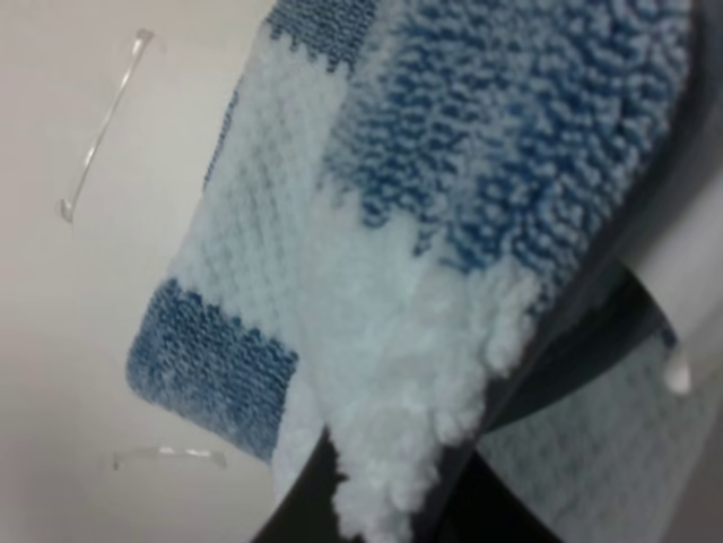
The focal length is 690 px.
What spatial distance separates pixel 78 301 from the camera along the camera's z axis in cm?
28.5

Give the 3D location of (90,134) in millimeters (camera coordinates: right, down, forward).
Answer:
(-111, -56, 281)

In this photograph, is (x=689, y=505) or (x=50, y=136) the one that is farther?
(x=50, y=136)

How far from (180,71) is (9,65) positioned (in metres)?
0.084

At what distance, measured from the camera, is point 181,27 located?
265mm

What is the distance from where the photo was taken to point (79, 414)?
0.934 ft

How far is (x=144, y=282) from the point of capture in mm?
276

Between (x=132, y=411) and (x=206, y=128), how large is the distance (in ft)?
0.381

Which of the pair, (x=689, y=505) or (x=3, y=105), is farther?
(x=3, y=105)

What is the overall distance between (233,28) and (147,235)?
0.087 meters

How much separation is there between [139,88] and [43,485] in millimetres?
168

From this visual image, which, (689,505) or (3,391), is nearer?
(689,505)

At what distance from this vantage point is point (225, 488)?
265 mm

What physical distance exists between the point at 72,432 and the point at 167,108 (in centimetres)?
13.8

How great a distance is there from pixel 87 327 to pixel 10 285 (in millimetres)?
41

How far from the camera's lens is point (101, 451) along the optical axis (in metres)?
0.282

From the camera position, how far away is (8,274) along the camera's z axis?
294mm

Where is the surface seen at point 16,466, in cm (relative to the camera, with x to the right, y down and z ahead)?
(-14.7, 8.2, 29.4)

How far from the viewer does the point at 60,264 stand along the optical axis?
287 mm

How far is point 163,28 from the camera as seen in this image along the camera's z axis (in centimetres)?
26.8

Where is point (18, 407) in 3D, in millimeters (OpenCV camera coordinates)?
(-146, 57, 293)
